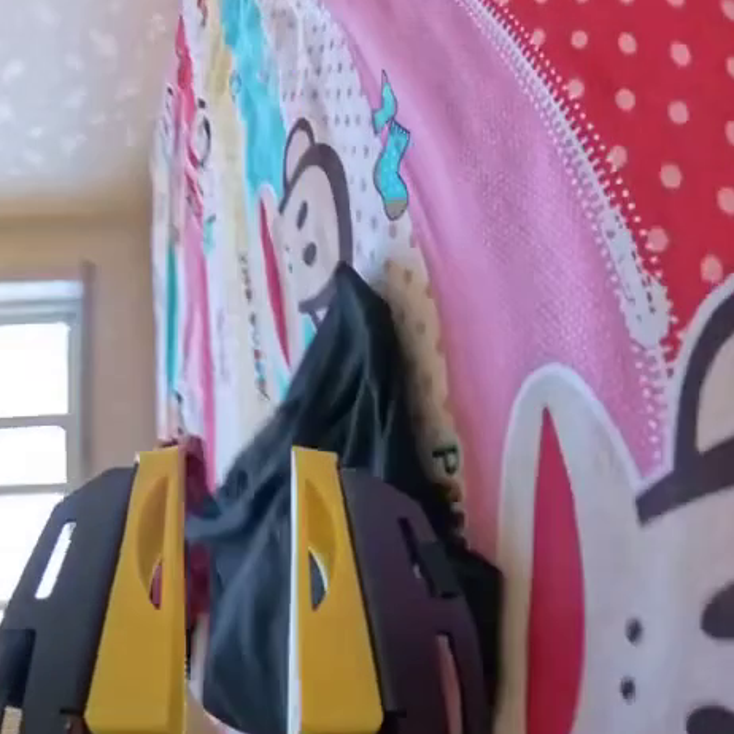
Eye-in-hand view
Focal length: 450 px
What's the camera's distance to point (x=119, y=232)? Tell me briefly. The camera is separated from point (x=119, y=232) by 1667 mm.
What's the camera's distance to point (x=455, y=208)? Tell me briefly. The camera is separated from point (x=455, y=208) by 202 mm.
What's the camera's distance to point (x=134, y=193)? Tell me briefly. The camera is separated from point (x=134, y=193) by 1589 mm.
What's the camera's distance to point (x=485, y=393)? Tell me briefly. The camera is separated from point (x=485, y=393) by 186 mm.
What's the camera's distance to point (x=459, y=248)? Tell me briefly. The camera is separated from point (x=459, y=248) by 201 mm.
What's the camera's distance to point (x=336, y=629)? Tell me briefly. The camera is separated from point (x=336, y=629) by 67 mm.
